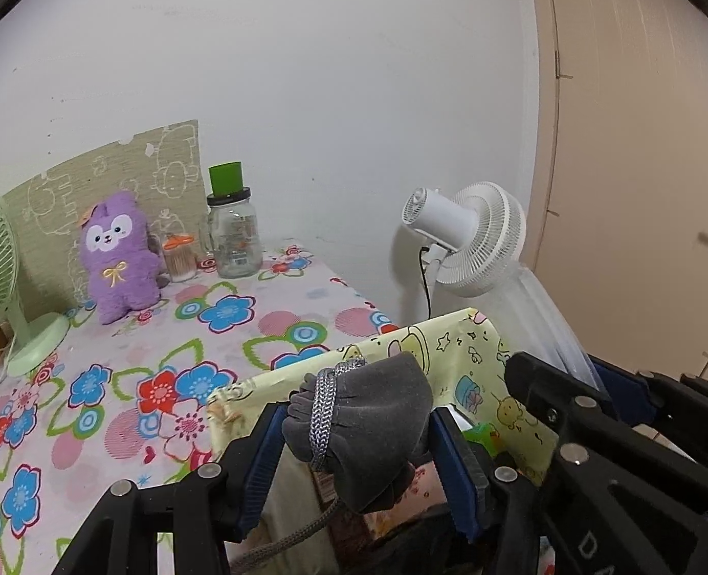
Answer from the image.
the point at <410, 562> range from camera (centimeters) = 7.9
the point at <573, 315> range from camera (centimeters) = 95.1
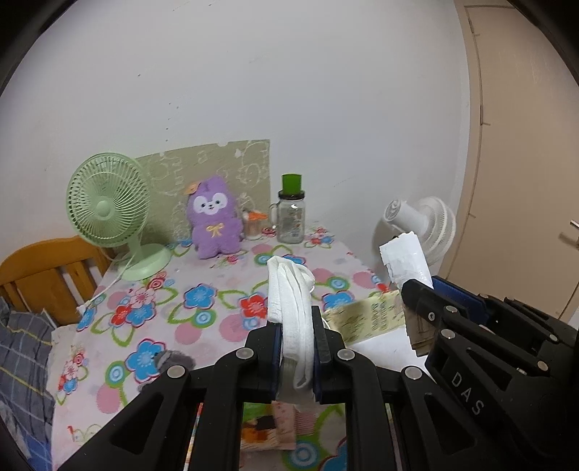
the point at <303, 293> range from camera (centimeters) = 10.8
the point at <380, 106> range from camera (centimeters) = 63.1
